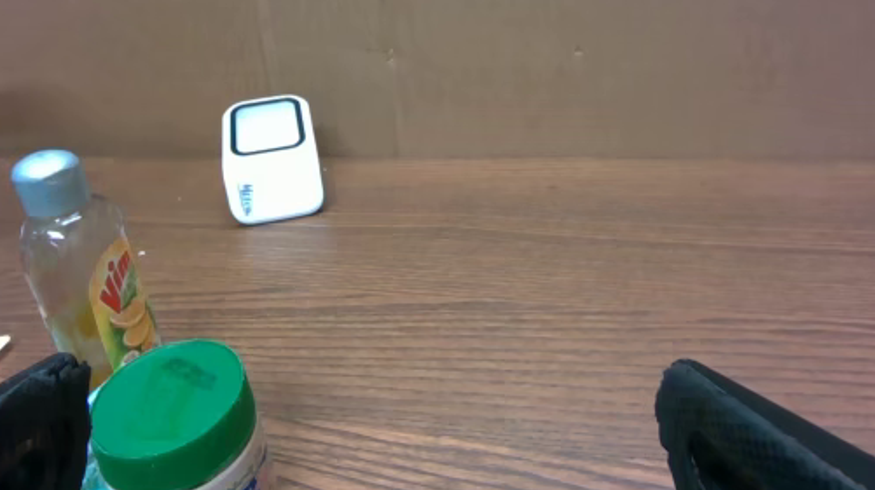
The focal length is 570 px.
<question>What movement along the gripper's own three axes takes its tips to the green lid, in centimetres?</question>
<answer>Left 8.7 cm / down 11.1 cm / forward 9.5 cm.</answer>
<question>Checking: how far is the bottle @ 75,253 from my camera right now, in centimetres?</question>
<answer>28.7 cm.</answer>
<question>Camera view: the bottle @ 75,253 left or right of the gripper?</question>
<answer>Left.</answer>
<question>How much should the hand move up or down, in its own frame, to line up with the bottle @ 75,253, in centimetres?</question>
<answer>Down 8.3 cm.</answer>
